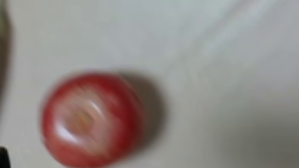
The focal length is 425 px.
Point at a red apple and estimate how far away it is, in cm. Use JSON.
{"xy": [93, 119], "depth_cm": 28.6}
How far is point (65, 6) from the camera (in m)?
0.367
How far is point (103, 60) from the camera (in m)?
0.360
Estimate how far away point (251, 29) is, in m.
0.367
